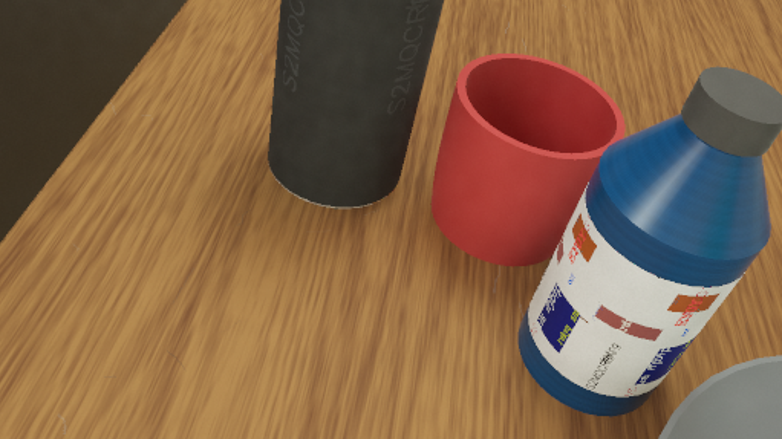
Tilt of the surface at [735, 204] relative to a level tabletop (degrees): 56
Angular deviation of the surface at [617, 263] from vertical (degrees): 0
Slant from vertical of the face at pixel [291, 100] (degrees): 0
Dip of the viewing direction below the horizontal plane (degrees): 43
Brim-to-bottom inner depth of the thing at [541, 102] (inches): 3
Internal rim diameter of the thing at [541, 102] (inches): 3
